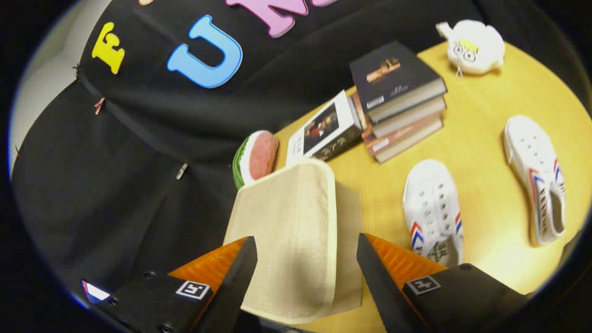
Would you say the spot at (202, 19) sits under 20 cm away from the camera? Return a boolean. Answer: False
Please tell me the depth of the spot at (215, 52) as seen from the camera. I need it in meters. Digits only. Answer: 0.628
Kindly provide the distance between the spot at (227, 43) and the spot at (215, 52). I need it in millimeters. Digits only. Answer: 67
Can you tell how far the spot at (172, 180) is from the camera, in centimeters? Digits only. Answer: 98.6
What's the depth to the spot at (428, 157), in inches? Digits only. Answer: 12.8
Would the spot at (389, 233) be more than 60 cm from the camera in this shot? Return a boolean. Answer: False
